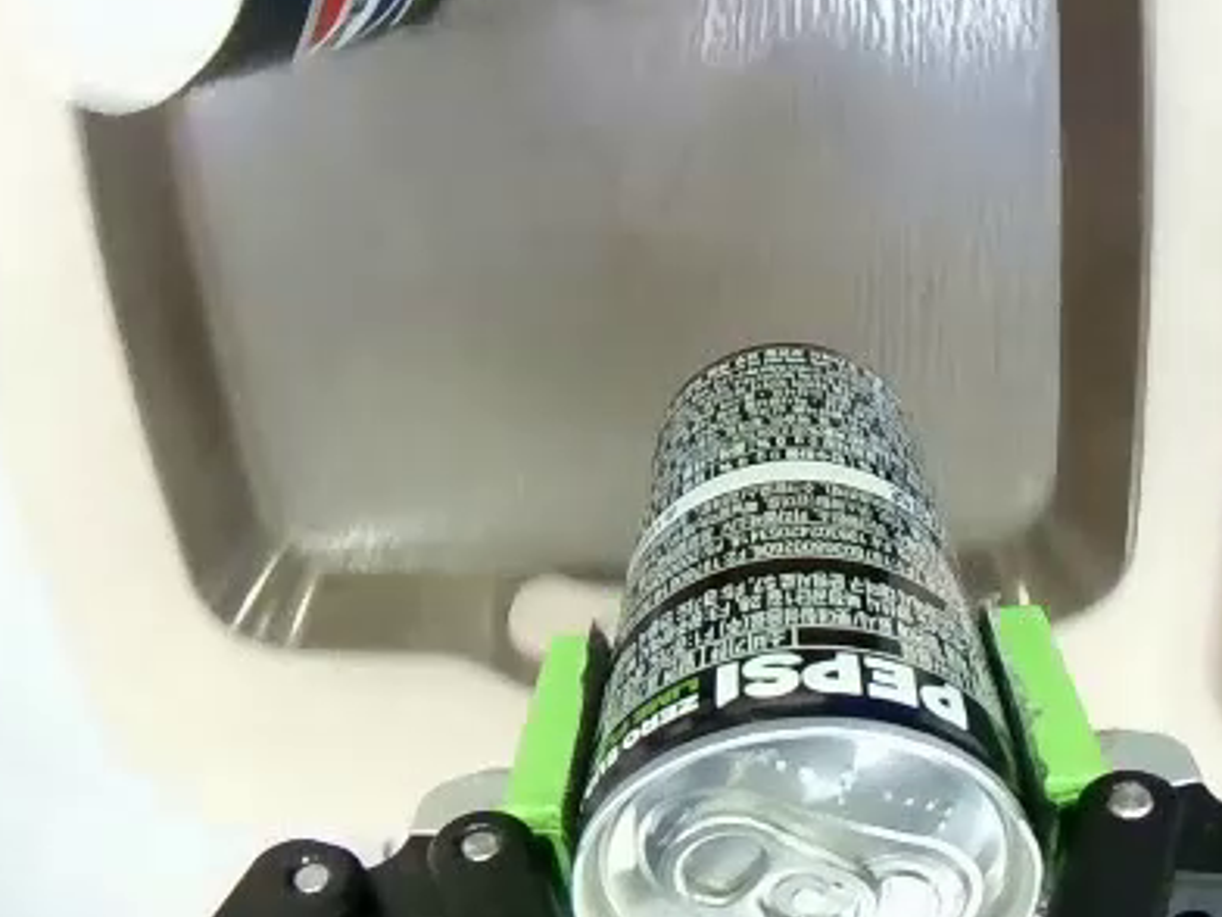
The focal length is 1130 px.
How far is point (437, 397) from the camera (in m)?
0.324
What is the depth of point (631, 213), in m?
0.302
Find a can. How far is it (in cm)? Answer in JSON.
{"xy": [808, 856], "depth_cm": 12.5}
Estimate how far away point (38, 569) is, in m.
0.359
